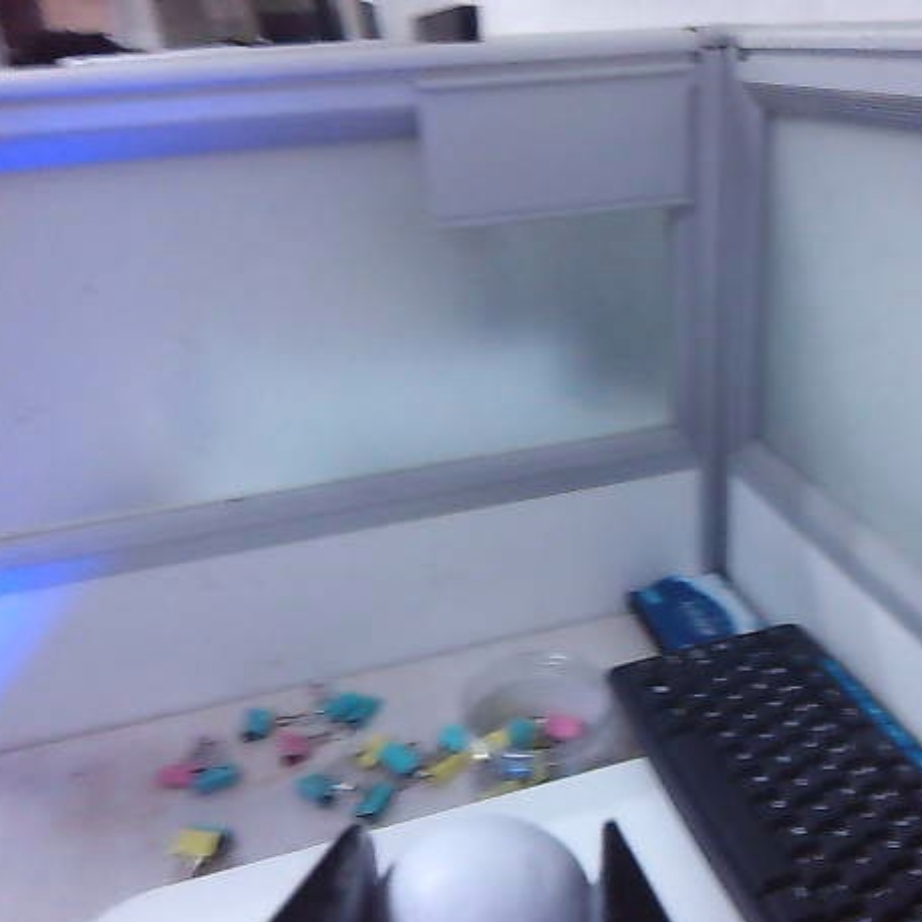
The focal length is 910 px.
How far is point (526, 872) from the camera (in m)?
0.088
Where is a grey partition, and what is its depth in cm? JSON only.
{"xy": [325, 343], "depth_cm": 62.6}
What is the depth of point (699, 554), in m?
0.772
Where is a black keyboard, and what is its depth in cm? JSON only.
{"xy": [828, 786], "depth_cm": 49.2}
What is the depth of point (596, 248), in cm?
66.1
